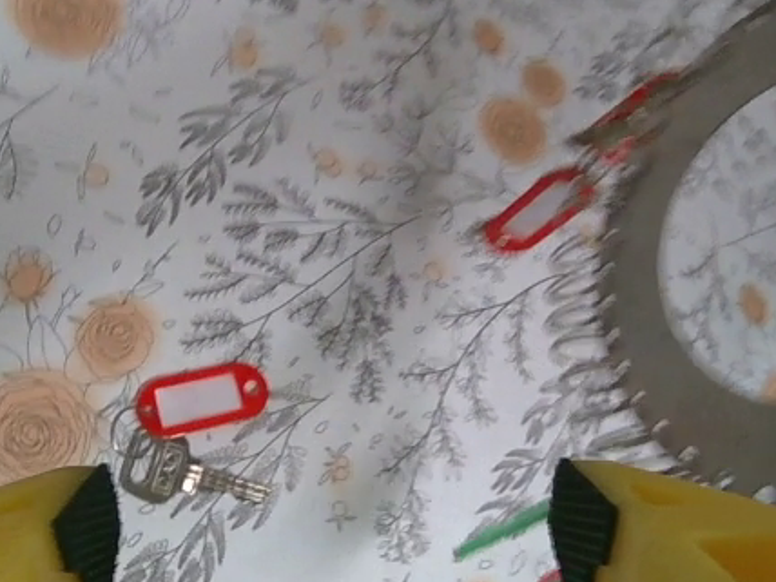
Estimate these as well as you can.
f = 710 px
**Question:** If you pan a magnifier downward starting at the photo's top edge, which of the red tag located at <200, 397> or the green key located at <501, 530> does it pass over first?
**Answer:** the red tag

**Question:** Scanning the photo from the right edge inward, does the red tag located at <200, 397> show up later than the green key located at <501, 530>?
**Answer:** yes

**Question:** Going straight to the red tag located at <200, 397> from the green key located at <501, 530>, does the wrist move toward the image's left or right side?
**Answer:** left

